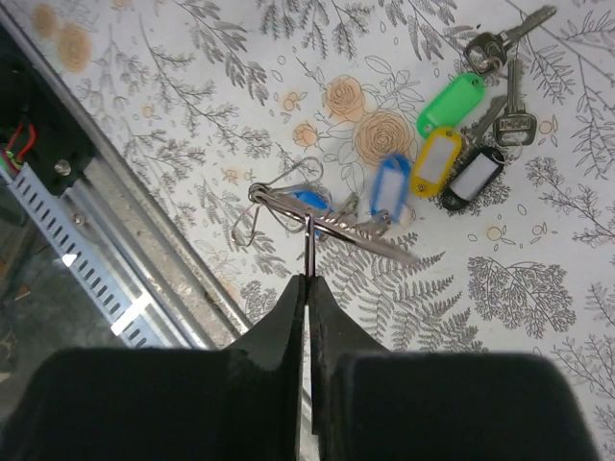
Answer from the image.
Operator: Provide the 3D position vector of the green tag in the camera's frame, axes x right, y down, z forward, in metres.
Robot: (0.098, -0.090, 0.239)
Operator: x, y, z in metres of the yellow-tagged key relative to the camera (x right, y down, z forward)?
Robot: (0.086, -0.057, 0.243)
